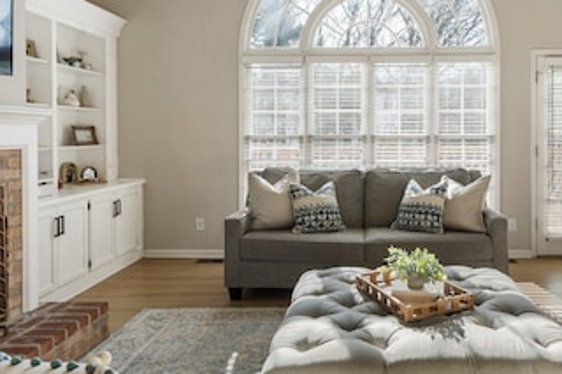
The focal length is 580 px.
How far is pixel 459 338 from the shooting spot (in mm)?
2171

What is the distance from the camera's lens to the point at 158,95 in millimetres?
5913

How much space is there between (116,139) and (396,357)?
14.8ft

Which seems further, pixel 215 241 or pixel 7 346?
pixel 215 241

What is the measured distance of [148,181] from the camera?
5968 mm

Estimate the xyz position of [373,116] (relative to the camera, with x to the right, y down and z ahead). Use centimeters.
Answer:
(92, -69, 563)

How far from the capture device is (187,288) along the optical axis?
4.70m

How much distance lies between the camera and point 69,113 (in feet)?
18.0

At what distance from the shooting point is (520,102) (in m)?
5.37

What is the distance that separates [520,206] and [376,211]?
5.60ft

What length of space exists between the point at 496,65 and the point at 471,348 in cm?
401

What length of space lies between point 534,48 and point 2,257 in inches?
186

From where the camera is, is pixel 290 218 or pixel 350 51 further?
pixel 350 51

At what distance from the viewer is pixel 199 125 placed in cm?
587

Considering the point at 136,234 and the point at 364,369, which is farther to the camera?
the point at 136,234

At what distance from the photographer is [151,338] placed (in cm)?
353

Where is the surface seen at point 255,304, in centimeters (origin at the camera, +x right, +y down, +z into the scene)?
(-16, 84, 418)

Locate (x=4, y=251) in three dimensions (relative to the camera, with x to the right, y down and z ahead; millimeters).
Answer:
(-1517, 364, 3472)

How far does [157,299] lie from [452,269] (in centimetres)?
223

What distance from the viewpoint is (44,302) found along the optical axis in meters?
3.92

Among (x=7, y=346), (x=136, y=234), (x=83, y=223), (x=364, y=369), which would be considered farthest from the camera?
(x=136, y=234)

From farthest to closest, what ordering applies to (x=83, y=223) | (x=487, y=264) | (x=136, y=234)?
(x=136, y=234) → (x=83, y=223) → (x=487, y=264)

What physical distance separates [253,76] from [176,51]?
2.57ft
